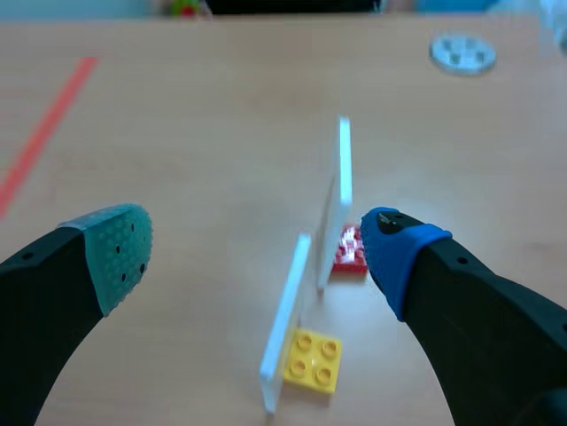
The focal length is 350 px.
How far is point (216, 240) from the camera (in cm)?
29.6
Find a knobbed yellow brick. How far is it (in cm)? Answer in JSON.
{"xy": [312, 359], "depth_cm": 22.8}
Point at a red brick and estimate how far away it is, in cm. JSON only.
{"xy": [350, 251], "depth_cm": 27.6}
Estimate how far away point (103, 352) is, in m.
0.24
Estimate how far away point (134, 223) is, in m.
0.12
